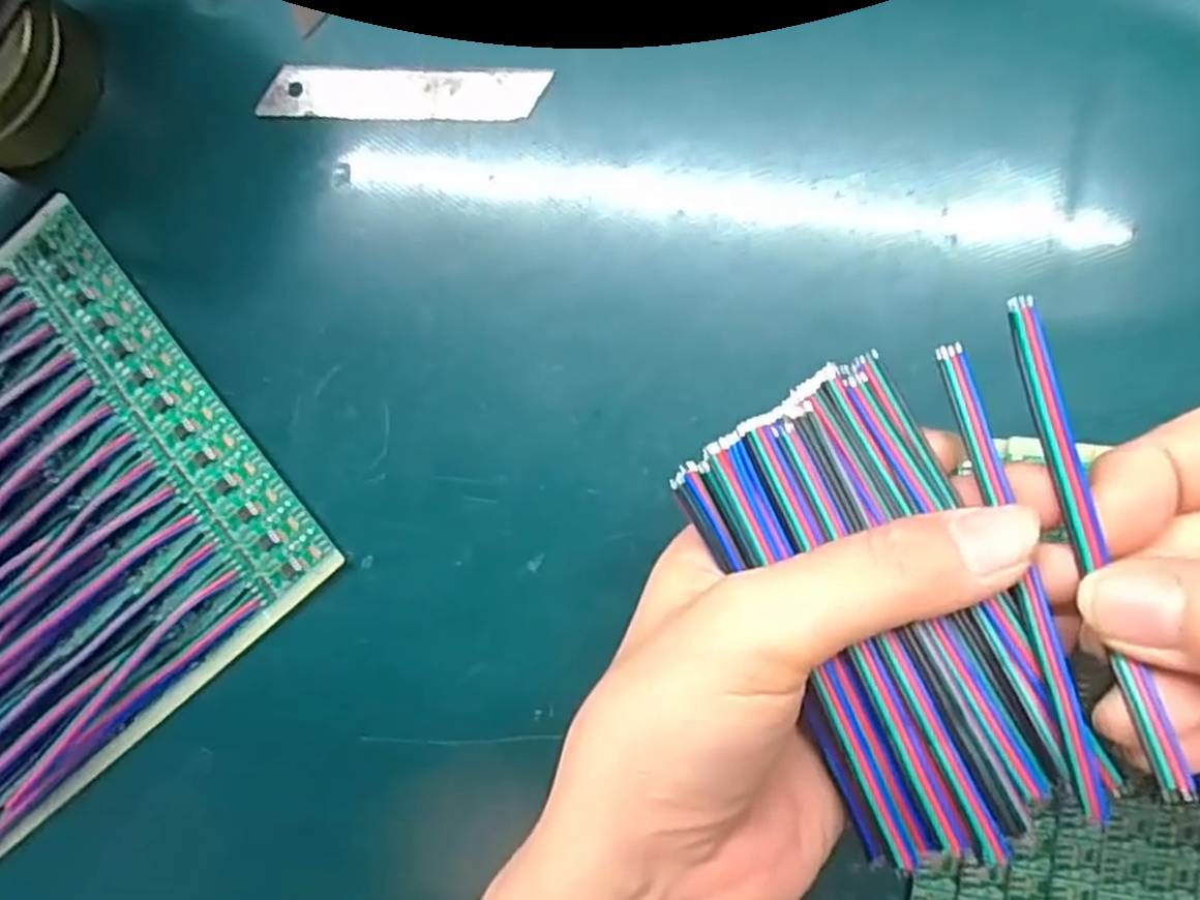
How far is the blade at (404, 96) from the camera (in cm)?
26.0
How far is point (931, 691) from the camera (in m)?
0.16
